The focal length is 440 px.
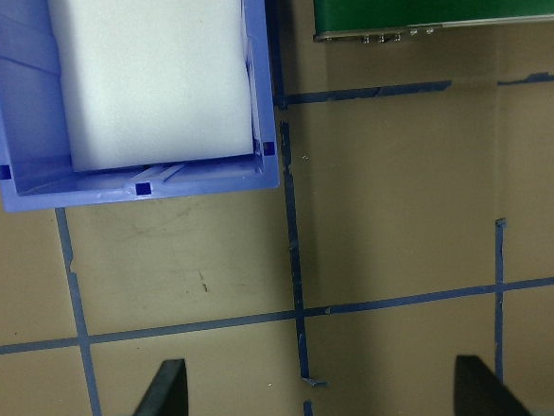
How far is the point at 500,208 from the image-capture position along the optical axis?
485 millimetres

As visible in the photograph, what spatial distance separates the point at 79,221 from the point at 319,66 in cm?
29.3

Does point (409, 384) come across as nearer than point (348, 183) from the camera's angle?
No

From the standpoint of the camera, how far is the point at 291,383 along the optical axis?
506 millimetres

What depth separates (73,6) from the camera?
38.7cm

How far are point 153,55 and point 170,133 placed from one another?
0.234 ft

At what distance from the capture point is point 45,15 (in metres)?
0.380

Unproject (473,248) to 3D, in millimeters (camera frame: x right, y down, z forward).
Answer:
(222, 45, 491)

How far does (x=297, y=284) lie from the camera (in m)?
0.484

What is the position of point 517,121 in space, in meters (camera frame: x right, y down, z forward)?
(0.260, -0.094, 0.468)

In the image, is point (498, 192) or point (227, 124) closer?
point (227, 124)

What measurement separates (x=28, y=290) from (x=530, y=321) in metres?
0.567

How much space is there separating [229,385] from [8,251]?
0.907ft

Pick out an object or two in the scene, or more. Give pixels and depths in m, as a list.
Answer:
- blue bin (130, 185): 0.316 m

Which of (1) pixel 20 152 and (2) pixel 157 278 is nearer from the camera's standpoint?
(1) pixel 20 152

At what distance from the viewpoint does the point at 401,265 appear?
489mm

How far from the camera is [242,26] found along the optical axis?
0.400m

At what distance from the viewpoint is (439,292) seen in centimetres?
49.8
